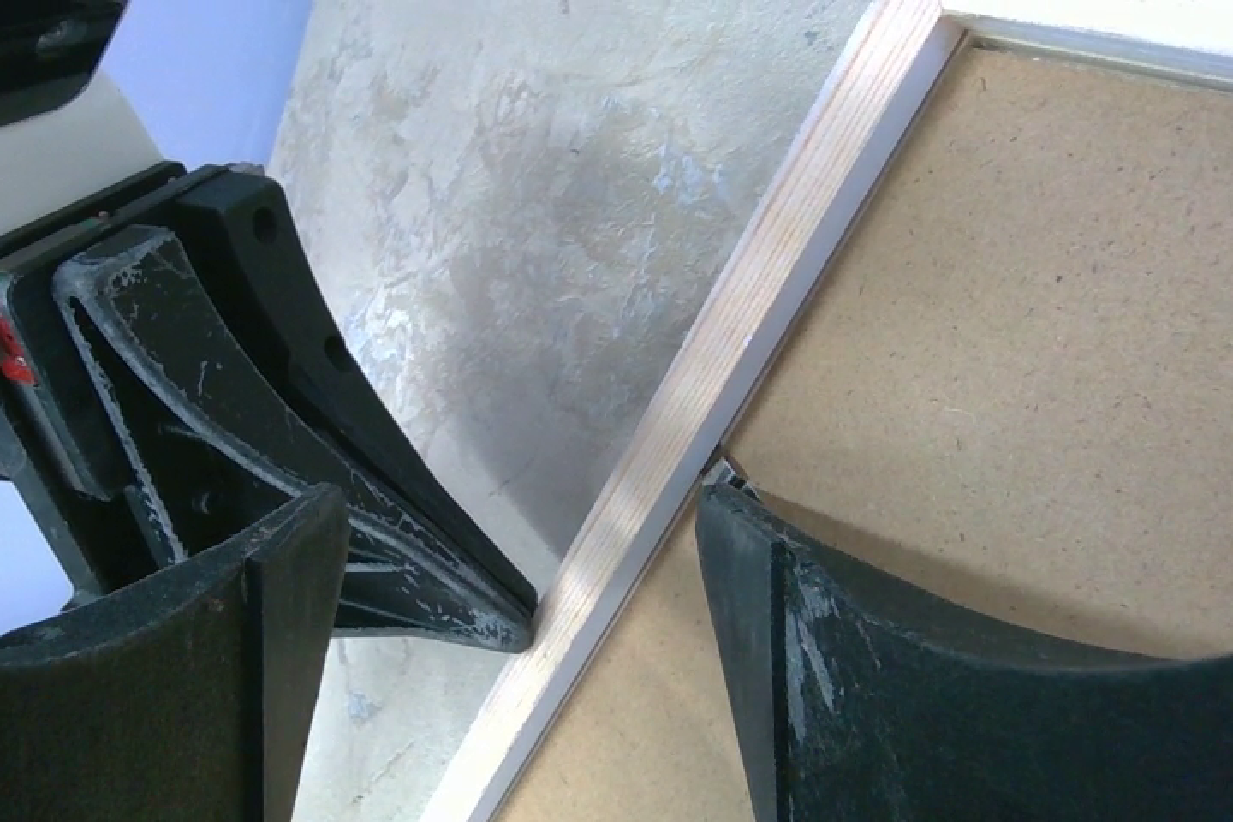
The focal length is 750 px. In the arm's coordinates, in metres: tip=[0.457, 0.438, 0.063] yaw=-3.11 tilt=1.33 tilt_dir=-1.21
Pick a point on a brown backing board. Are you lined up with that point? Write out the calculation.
Brown backing board: pixel (999, 403)
Going straight down, the gripper lands at: (610, 510)
Offset right in the image ≈ 0.076 m
Offset up in the image ≈ 0.008 m
Image right, in the arm's axes = (cos(yaw), sin(yaw)) = (cos(-3.11), sin(-3.11)) = (-1.000, -0.032)
Image up, in the arm's axes = (-sin(yaw), cos(yaw)) = (0.032, -1.000)
Move = offset right * image right + offset up * image up = 0.076 * (-1.000, -0.032) + 0.008 * (0.032, -1.000) = (-0.076, -0.010) m
Target = tip + move = (0.457, 0.438) + (-0.076, -0.010) = (0.381, 0.428) m
Length of the move = sqrt((-0.076)^2 + (-0.010)^2) = 0.077 m
Lined up (within 0.02 m)? 0.077 >= 0.02, so no
